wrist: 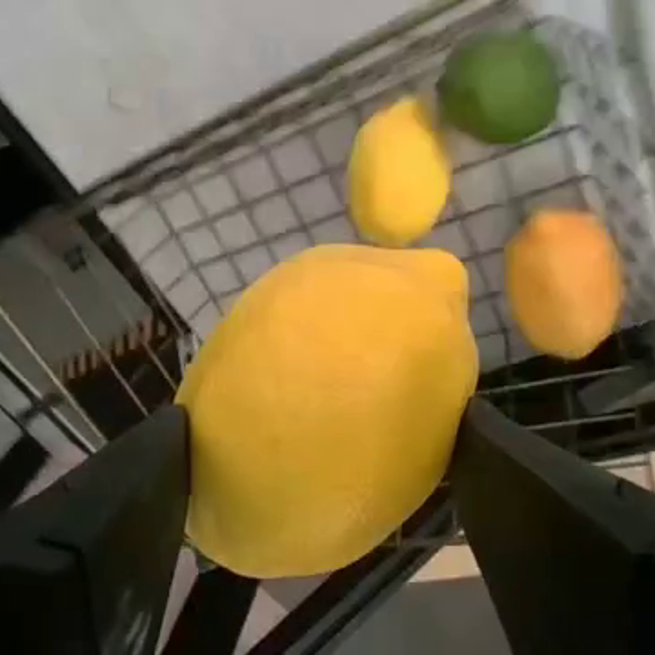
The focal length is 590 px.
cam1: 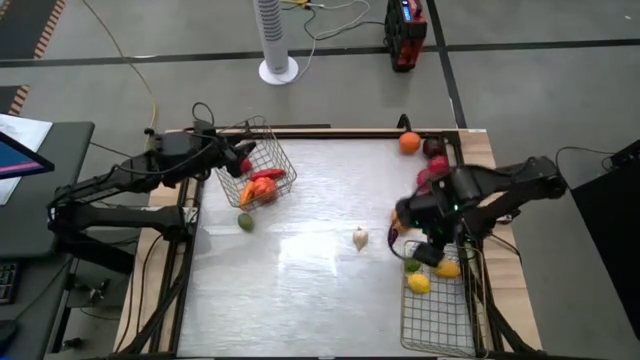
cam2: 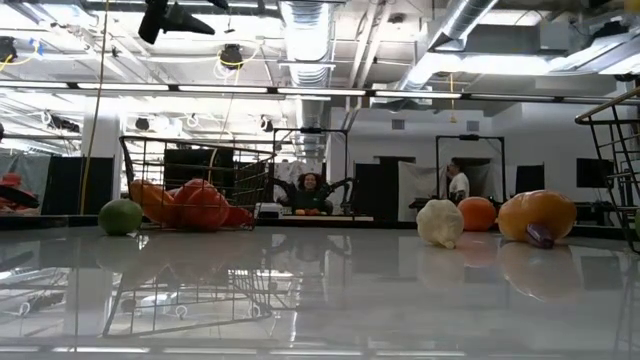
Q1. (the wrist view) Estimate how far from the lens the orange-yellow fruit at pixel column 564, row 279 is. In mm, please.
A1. 272

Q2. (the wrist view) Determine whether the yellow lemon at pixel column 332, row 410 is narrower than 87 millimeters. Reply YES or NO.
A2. YES

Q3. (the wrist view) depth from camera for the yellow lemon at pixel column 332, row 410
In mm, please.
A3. 95

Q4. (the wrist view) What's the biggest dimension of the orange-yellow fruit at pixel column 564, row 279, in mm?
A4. 74

